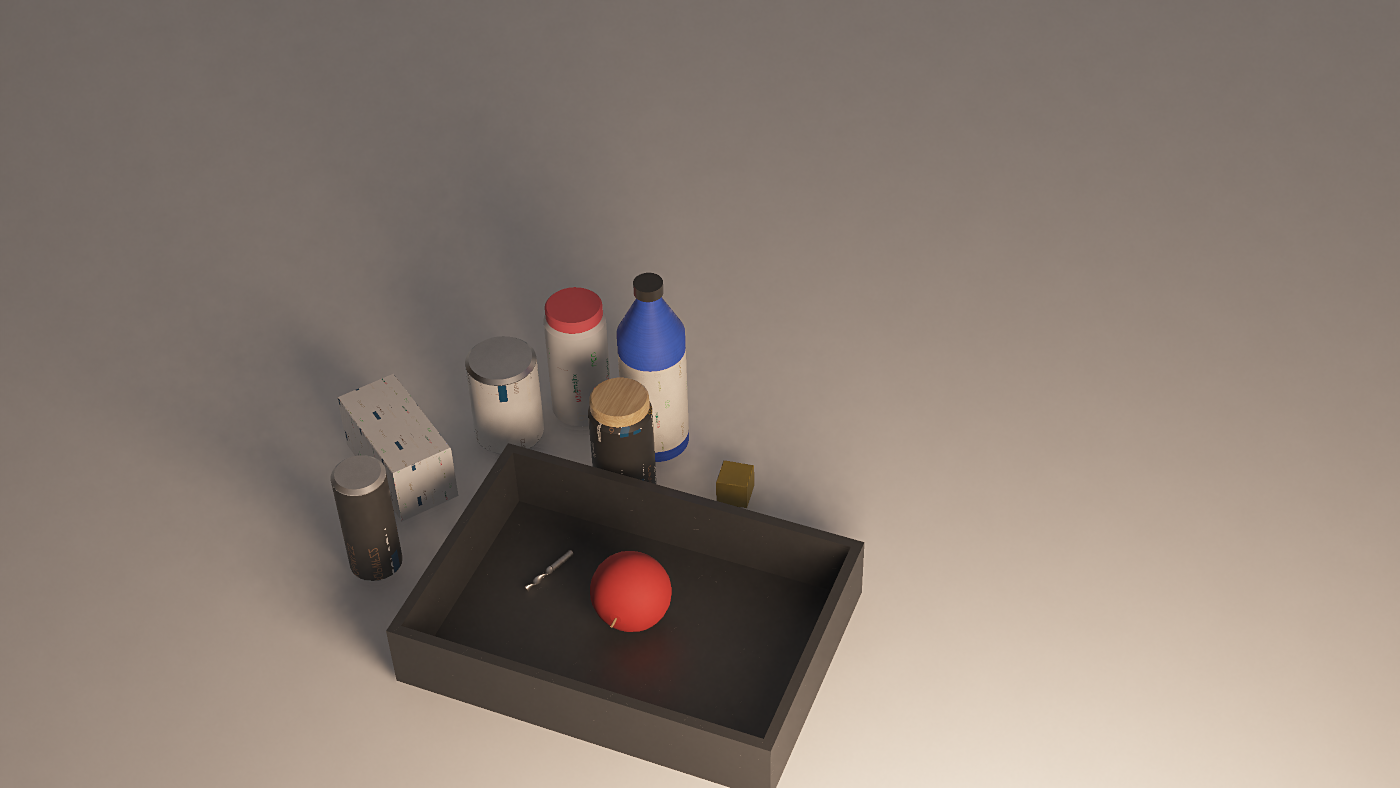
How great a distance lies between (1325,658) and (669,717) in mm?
635

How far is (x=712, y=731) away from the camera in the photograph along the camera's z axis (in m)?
1.722

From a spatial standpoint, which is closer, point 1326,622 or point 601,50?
point 1326,622

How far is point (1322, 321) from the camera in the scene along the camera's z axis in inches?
86.54

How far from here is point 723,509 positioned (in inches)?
75.27

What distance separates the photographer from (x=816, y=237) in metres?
2.324

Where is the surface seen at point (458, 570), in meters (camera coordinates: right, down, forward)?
(-0.237, 0.173, 1.915)

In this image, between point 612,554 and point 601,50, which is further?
point 601,50

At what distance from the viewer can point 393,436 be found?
199.8 centimetres

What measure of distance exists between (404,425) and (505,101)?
670 mm

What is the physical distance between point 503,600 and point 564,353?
0.883 feet

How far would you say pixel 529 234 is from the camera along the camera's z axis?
234.0cm

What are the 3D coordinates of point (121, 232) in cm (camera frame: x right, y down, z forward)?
(-69.8, -19.5, 236.0)

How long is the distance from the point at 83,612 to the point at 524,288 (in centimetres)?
62.6

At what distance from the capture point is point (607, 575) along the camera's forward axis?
1.855 m

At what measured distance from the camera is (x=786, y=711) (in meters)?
1.736

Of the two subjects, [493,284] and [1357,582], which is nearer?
[1357,582]
